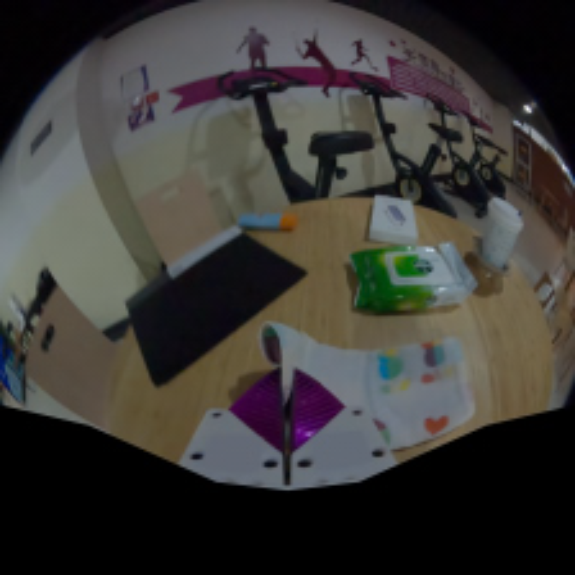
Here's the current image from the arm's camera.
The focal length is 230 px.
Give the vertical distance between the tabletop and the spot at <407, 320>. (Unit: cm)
0.0 centimeters.

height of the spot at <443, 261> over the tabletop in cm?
4.7 centimeters.

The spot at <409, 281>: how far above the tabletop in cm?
4.1 centimeters.

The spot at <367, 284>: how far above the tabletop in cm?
2.4 centimeters.

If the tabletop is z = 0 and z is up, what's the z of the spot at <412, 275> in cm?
4.2 centimeters.

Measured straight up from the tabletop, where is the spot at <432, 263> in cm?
4.5 centimeters.

